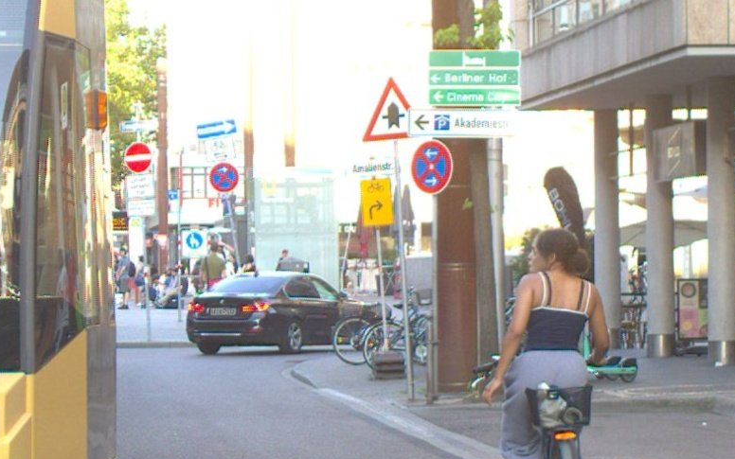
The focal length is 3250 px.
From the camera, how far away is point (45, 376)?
43.2ft

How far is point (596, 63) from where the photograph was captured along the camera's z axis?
4677 centimetres

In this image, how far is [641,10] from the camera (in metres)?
43.7

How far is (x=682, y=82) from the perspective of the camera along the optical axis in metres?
44.6

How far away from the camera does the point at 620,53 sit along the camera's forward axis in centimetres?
4484

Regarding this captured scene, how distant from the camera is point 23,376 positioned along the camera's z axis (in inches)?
524
